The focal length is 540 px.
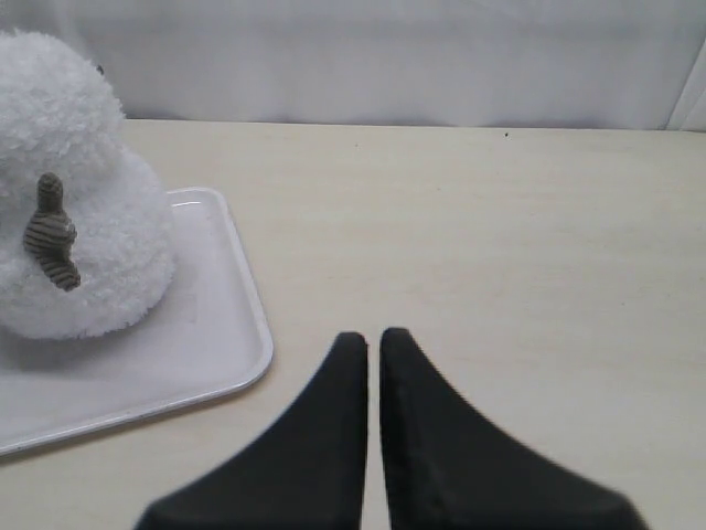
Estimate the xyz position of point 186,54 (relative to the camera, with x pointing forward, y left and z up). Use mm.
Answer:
(655, 197, 225)

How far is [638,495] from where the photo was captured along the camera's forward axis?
29.0 centimetres

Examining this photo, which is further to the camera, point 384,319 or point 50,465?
point 384,319

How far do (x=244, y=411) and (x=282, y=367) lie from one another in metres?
0.040

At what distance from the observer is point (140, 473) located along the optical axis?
298mm

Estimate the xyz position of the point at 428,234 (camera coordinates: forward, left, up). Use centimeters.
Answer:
(48.7, -6.9, 0.8)

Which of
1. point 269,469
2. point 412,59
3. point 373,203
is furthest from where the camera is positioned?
point 412,59

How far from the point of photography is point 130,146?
0.635m

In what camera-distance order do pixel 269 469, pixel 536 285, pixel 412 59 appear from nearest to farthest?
pixel 269 469 → pixel 536 285 → pixel 412 59

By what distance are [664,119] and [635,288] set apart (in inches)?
13.86

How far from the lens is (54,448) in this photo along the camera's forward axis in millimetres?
310

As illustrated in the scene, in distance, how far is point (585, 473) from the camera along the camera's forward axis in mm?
300

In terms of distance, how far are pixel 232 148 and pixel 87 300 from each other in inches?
13.01

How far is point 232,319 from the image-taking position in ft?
1.298

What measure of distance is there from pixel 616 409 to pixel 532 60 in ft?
1.449

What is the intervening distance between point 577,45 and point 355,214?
343mm

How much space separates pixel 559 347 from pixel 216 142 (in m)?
0.445

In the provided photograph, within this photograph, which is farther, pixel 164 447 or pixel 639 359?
pixel 639 359

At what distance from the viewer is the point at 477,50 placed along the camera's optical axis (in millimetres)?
636

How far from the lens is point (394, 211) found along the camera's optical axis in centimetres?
52.0

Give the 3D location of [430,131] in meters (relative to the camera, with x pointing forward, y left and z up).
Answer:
(0.673, -0.097, 0.138)

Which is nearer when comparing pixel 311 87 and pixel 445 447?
pixel 445 447

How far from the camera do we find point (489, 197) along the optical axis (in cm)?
54.2
